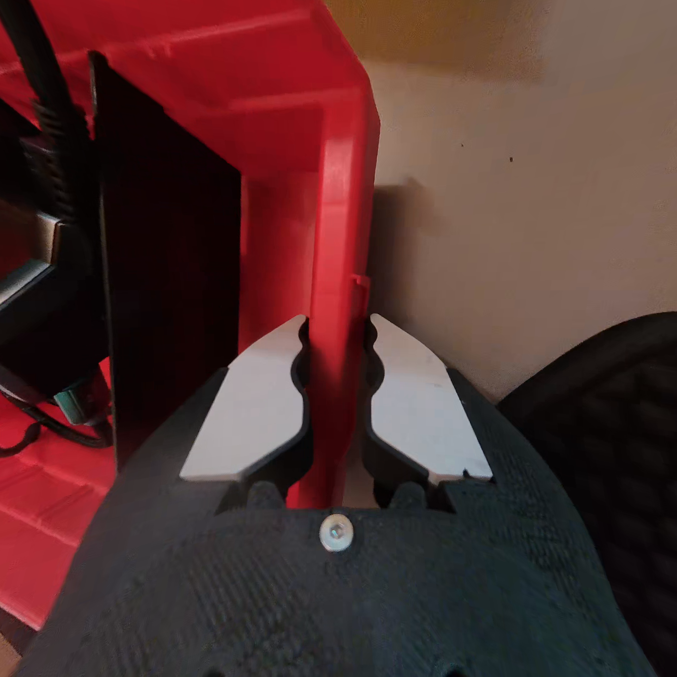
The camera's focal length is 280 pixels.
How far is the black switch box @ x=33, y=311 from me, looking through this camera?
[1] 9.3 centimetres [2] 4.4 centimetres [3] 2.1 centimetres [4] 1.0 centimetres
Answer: 1
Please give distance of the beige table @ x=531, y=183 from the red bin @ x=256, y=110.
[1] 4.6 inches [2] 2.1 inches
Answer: 1
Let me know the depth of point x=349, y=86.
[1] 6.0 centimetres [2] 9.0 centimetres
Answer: 2
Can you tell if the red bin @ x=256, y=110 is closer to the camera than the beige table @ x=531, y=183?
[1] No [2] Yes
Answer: 2
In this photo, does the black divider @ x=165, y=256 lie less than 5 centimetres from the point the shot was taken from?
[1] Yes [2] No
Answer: 2
